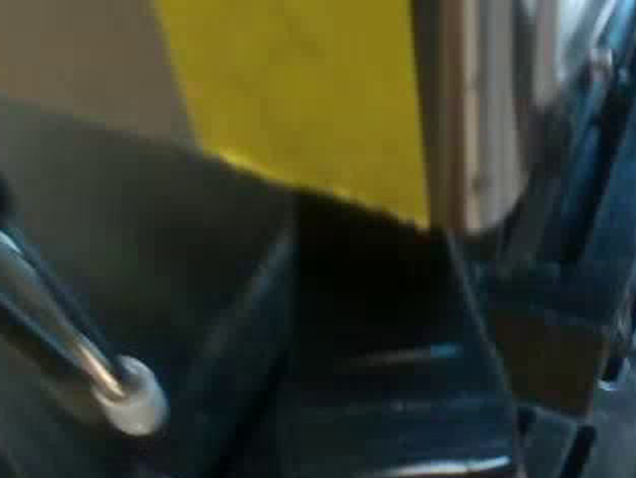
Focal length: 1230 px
Input: Relative to the camera, is the spot at pixel (x=242, y=430) farther off than the point at pixel (x=393, y=385)? (Y/N)
Output: Y.
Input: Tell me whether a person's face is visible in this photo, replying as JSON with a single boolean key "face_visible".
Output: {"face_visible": false}
Input: Figure out whether the spot at pixel (x=557, y=293) or the spot at pixel (x=604, y=438) is nearer the camera.
Output: spot at pixel (x=557, y=293)
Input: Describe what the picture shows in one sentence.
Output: A blurry close-up shows a yellow strip with a rough lower edge on a brownish-grey surface, with dark glossy parts below it and a shiny metal rod with a white tip at the lower left.
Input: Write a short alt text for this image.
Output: Blurry close-up of a yellow strip above dark, shiny surfaces, with a white-tipped metal rod at the left.
